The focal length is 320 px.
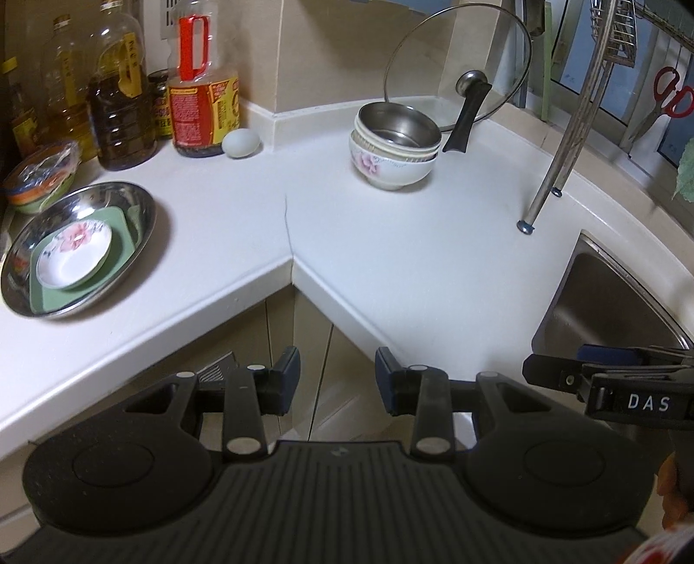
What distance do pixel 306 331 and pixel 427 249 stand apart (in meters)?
0.195

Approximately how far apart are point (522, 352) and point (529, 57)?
57.6cm

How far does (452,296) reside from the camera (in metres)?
0.320

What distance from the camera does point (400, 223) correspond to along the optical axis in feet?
1.280

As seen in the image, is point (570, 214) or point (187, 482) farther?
point (570, 214)

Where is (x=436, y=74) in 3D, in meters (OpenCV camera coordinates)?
(0.227, -0.470, 0.638)

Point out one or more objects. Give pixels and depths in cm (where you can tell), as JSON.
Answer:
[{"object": "egg", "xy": [240, 143], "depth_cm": 43.3}, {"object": "wrapped bowl", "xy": [40, 178]}, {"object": "green square plate", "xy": [117, 220], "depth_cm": 31.4}, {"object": "small floral dish", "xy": [73, 256], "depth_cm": 27.5}, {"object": "glass lid", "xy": [459, 70]}]

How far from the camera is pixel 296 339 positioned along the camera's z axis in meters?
0.489

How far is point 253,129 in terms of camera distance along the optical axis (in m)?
0.491

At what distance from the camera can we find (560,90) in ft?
1.877

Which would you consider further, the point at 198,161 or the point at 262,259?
the point at 198,161

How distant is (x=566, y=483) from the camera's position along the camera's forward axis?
3.9 centimetres

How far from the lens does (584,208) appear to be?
542 mm

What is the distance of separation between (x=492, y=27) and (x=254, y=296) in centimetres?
73.2

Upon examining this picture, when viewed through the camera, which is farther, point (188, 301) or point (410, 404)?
point (188, 301)

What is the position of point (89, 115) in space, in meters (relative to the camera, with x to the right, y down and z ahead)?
(-0.381, -0.241, 0.337)

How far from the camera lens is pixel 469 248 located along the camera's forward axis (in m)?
0.380

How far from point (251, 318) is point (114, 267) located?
0.567ft
